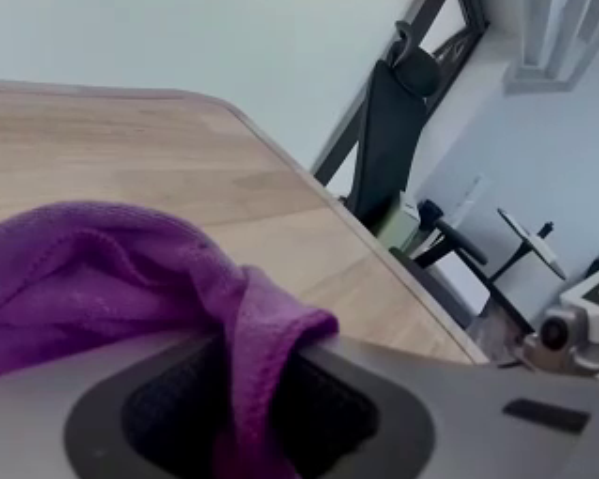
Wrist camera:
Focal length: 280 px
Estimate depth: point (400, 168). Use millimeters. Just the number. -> 960
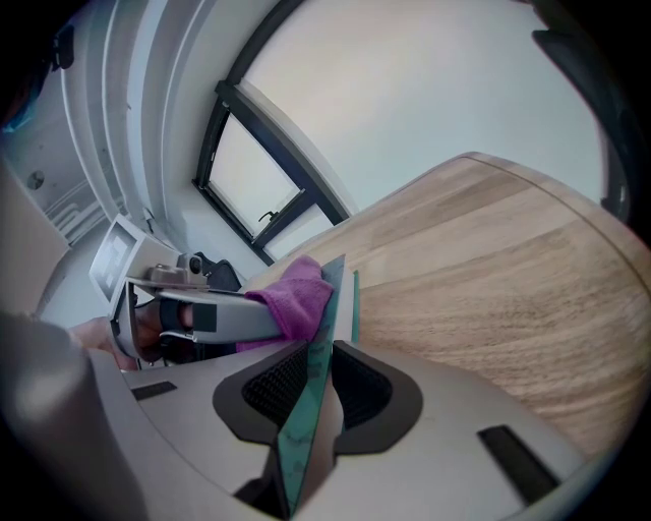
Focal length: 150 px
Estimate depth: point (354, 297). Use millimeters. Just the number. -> 168
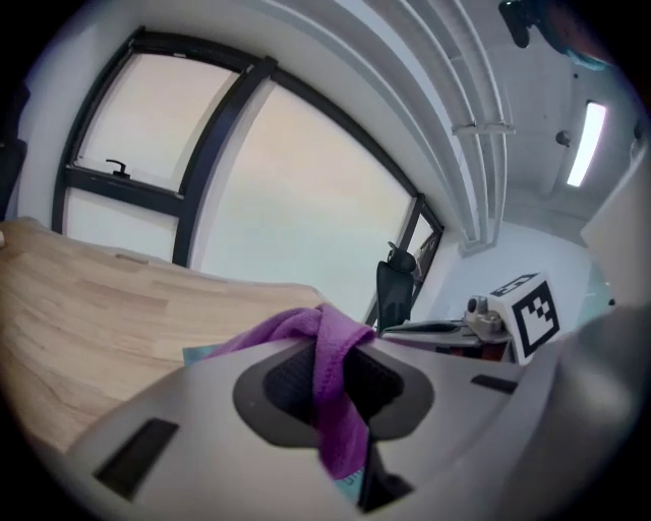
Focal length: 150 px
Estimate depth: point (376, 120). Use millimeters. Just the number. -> 762
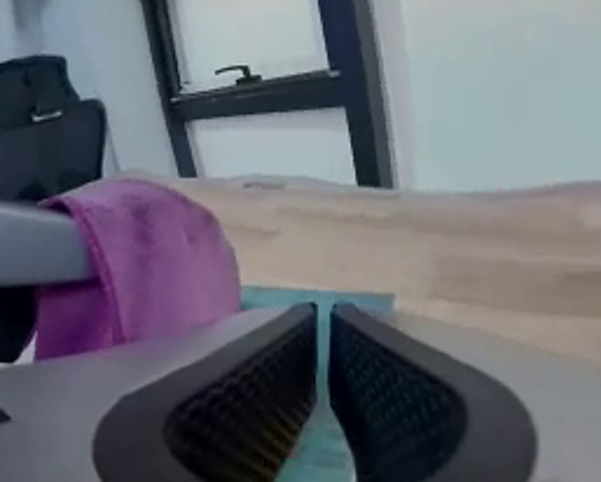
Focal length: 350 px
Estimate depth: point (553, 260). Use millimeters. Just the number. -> 322
